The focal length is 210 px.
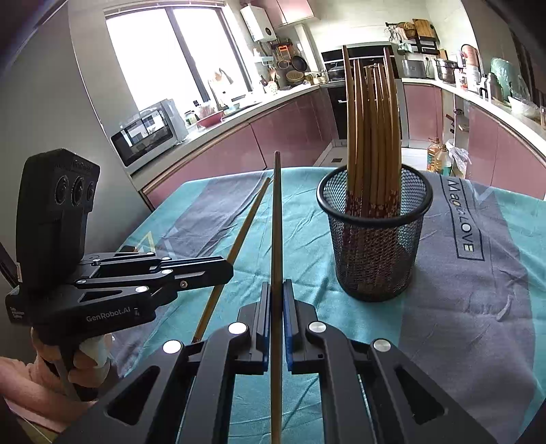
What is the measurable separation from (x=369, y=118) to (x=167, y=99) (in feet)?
3.461

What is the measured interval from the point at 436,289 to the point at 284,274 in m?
0.165

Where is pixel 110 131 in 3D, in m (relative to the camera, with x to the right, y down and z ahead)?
(-0.718, -0.460, 0.617)

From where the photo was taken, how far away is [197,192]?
0.490m

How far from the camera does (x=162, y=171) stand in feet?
2.359

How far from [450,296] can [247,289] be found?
0.217 m

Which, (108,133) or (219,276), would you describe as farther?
(108,133)

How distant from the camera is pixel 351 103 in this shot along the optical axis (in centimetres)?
15.0

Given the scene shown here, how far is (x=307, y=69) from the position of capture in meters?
2.077

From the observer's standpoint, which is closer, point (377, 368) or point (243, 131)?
point (377, 368)

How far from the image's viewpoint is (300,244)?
0.848 ft

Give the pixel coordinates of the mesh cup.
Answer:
(374,260)

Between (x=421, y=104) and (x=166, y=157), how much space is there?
7.470 feet

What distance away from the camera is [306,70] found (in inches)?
81.83

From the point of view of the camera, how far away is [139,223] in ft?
1.943

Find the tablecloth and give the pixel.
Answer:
[478,307]

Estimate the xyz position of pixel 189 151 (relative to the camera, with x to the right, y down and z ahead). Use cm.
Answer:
(-36.9, -36.8, 79.9)

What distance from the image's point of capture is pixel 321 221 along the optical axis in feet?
0.910

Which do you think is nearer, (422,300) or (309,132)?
(422,300)
